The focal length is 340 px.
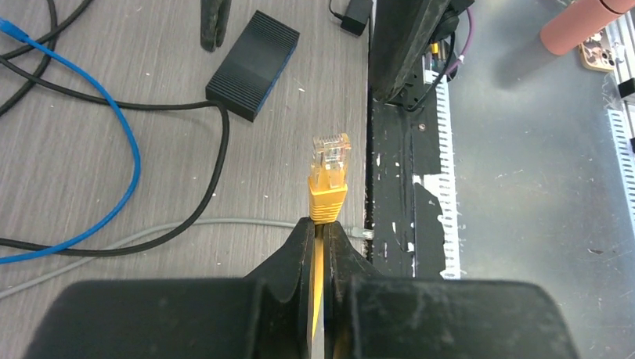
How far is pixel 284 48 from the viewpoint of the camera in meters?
0.450

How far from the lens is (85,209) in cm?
36.4

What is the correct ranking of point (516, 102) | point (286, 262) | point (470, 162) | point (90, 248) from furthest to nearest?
point (516, 102) → point (470, 162) → point (90, 248) → point (286, 262)

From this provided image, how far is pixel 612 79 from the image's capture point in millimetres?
640

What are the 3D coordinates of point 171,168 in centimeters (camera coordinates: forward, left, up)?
(39.8, 17.0, 1.3)

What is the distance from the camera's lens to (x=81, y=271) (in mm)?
348

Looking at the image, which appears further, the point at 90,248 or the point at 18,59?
the point at 18,59

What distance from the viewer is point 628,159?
23.29 inches

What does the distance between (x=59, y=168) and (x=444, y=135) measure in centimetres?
49.3

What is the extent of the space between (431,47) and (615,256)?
0.447m

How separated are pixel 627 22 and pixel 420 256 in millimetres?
730

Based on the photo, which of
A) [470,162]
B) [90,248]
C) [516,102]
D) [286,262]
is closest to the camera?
[286,262]

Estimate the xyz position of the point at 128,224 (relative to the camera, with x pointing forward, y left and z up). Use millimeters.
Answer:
(370, 207, -49)

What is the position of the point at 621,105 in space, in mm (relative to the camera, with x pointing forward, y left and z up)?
(626, -575, 141)

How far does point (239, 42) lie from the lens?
0.435 m

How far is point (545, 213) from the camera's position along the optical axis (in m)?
0.513

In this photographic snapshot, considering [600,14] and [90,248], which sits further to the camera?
[600,14]

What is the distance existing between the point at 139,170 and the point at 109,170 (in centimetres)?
3.5

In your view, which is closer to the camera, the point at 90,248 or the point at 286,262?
the point at 286,262

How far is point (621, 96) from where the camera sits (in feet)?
2.076

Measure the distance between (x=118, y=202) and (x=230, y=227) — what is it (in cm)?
12.0

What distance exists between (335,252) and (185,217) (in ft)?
1.074

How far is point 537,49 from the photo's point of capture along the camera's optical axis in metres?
0.610
